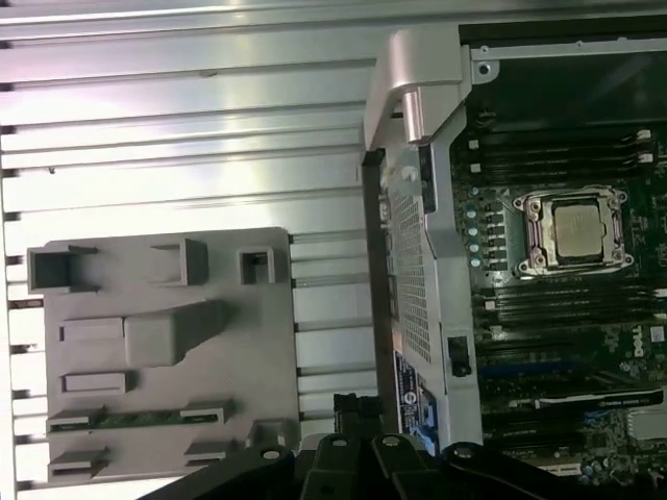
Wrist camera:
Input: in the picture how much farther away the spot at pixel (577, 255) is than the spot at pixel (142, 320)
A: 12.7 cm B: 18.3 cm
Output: A
